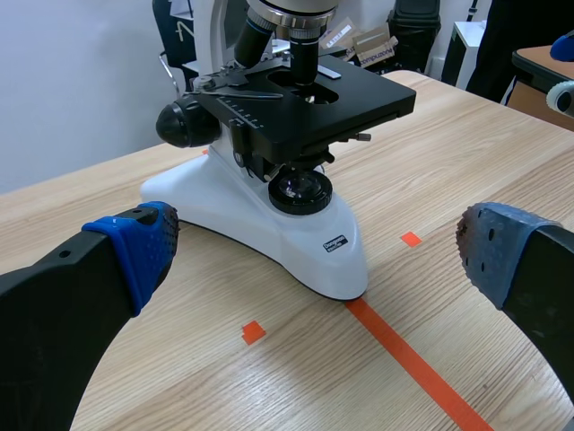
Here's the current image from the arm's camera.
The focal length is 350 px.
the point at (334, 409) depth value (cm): 28
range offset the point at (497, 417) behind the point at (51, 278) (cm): 21
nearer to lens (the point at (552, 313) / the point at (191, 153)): point at (552, 313)
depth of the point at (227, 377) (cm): 30
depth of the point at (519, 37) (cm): 117
